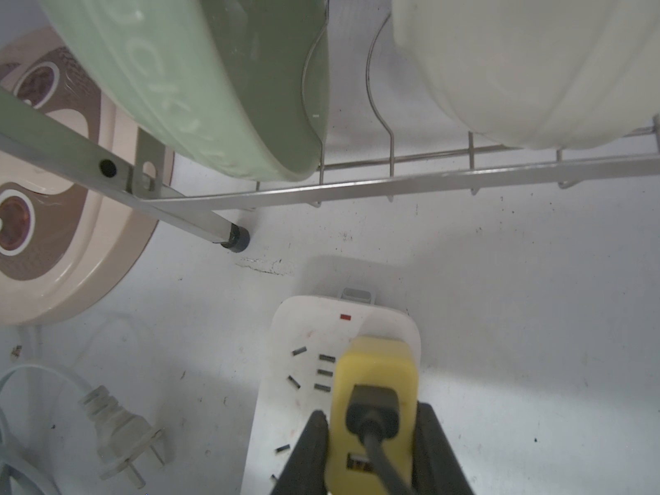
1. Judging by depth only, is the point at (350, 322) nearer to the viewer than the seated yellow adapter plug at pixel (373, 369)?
No
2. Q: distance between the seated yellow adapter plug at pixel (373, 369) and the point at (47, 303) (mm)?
234 mm
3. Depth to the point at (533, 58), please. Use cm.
6.2 cm
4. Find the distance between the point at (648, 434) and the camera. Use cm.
12.2 cm
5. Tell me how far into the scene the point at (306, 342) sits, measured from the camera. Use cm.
14.7 cm
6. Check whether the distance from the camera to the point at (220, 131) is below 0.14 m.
Yes
